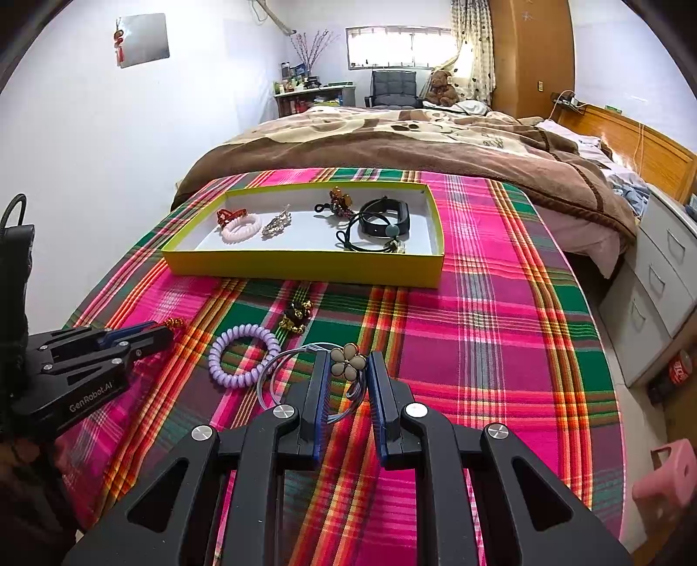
1. Check which of the spot at 169,186 and the spot at 201,177 is farther from the camera.
The spot at 169,186
2. Depth of the spot at 392,96 from the viewer?
212.5 centimeters
3. Range to the spot at 193,377?
16.6 centimeters
4. How far away from the viewer does the spot at 299,328 sit?
19.1 centimeters
5. Estimate the camera's range to the spot at 167,370.
17.0 centimeters
6. Distance of the spot at 304,256 from the lens?
21.0 centimeters
7. What's the as-the-crow-flies distance from the spot at 299,328 to the spot at 193,377?
9.0 centimeters
